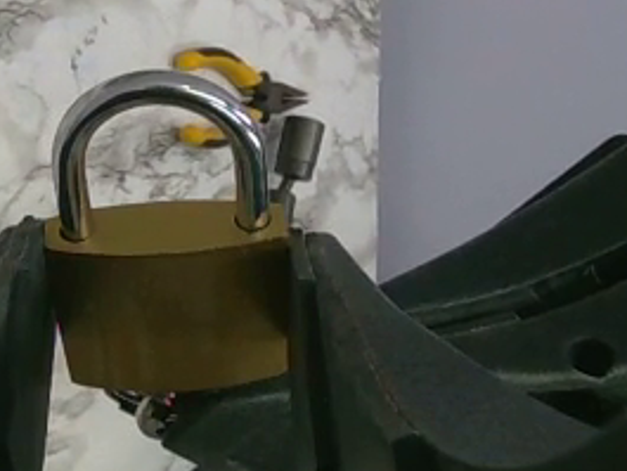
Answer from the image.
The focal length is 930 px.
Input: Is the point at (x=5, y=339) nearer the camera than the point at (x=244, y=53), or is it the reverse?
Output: point at (x=5, y=339)
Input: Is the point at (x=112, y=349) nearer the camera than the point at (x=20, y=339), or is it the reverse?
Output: point at (x=20, y=339)
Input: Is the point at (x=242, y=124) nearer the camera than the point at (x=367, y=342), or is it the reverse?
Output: point at (x=367, y=342)
